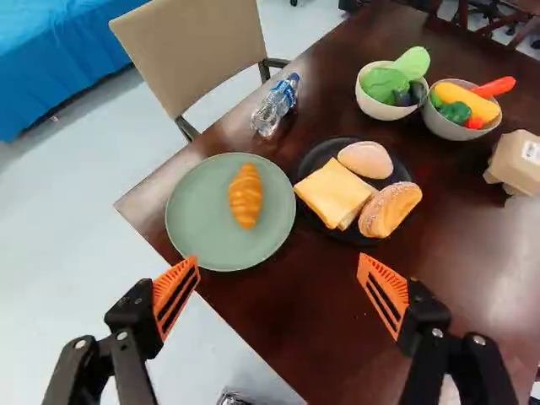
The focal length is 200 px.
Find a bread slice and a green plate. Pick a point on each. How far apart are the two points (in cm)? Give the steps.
Bread slice: pixel (332, 190), depth ~ 39.2 cm
Green plate: pixel (203, 229), depth ~ 39.6 cm
Offset in the image plane ~ 26.3 cm
Depth offset = 39.6 - 39.2 = 0.4 cm
Distance = sqrt(offset in the image plane**2 + depth offset**2) = sqrt(26.3**2 + 0.4**2) = 26.3 cm
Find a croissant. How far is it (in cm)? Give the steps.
Location: (245, 187)
Opposite edges: (229, 196), (261, 196)
Size in pixels = 261 - 229 = 32 px
Actual size ~ 6.3 cm
Depth = focal length * actual size / size in pixels = 200 * 6.3 / 32 = 39.4 cm
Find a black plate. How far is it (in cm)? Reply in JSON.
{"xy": [319, 153], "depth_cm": 45.7}
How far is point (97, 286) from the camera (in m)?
1.042
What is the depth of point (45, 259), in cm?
110.6
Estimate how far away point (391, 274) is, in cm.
14.5
